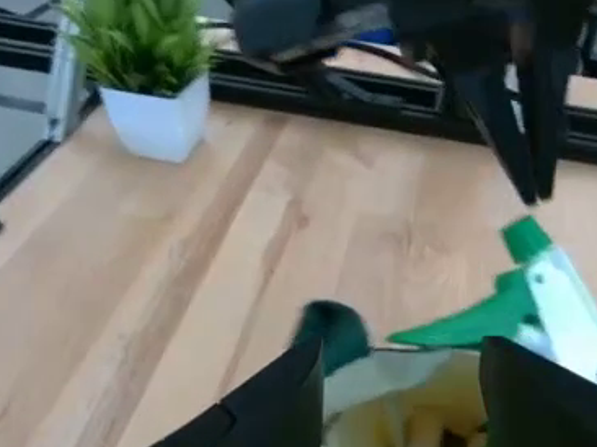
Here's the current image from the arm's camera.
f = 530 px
<question>What depth would a depth sensor at the camera report for the green spray bottle near column 537, row 312?</question>
<answer>around 18.8 cm</answer>
<question>Would you say the green spray bottle near column 537, row 312 is left or right of the gripper?</question>
<answer>right</answer>
